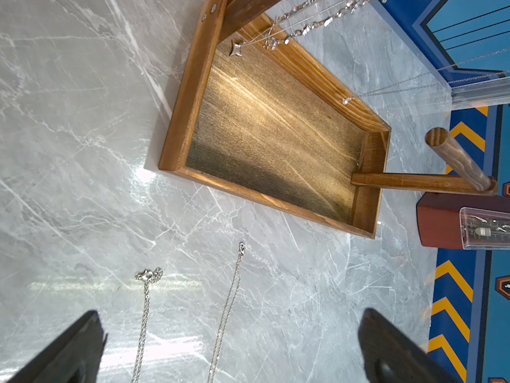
Which way, and how far, should the hand shift sideways to be centered on the wooden jewelry stand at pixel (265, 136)? [mm]
About 36mm to the right.

Would a 90mm advance of the TCP along its approach vector fall short of the wooden jewelry stand?
yes

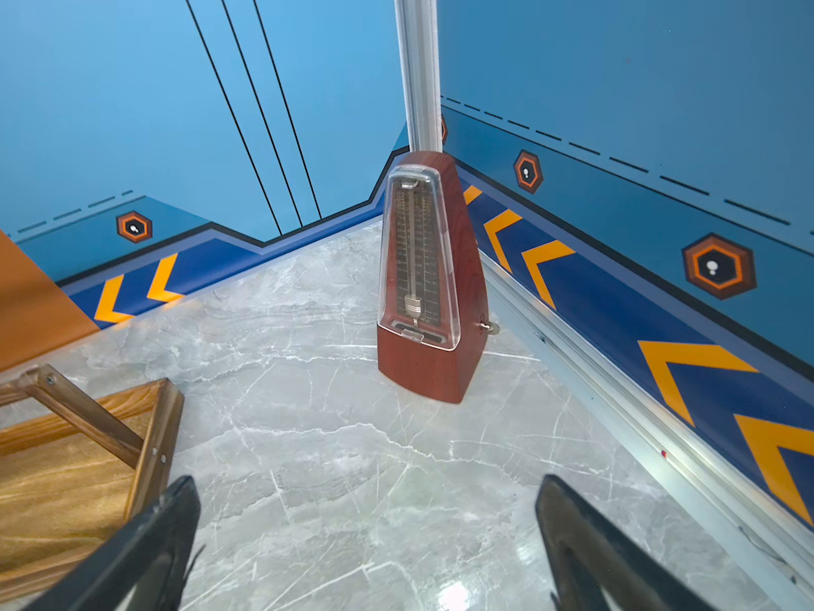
Which way, and how far, should the hand shift sideways to be centered on the hexagon badge at pixel (719, 261)? [mm]
About 236mm to the right.

Would a 390mm advance of the TCP along its approach vector fall short of the hexagon badge at pixel (719, 261)?
no

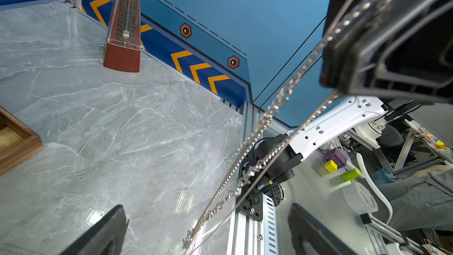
Which way, and how far, should the hand shift sideways to be centered on the brown jewelry display stand at pixel (16, 136)? [mm]
About 318mm to the left.

Would a 300mm advance of the TCP along its approach vector fall short of the brown jewelry display stand at pixel (16, 136)?
no

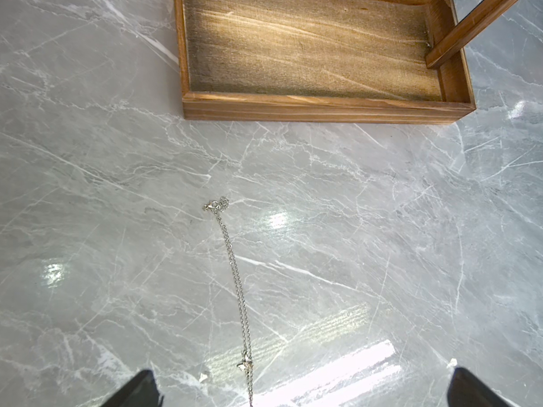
Which way, and how far, should the hand shift sideways to be centered on the jewelry display stand at pixel (325, 37)? [mm]
About 22mm to the right.

Would a 120mm advance of the TCP along its approach vector fall short of the jewelry display stand at pixel (325, 37)?
yes

